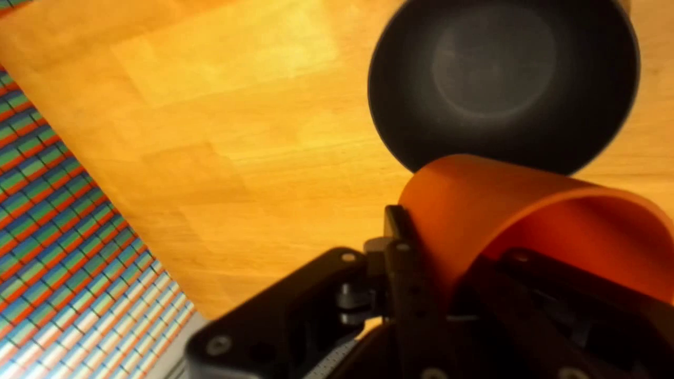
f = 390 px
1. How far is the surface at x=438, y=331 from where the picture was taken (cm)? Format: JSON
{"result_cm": 8.1}
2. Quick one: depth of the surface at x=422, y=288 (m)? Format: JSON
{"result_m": 0.098}
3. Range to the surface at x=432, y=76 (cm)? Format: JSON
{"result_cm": 33.4}
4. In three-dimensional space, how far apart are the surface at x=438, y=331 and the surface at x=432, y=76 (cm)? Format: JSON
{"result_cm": 29.1}
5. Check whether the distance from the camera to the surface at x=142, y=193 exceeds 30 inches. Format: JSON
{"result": false}
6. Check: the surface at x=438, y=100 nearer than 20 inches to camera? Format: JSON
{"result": true}
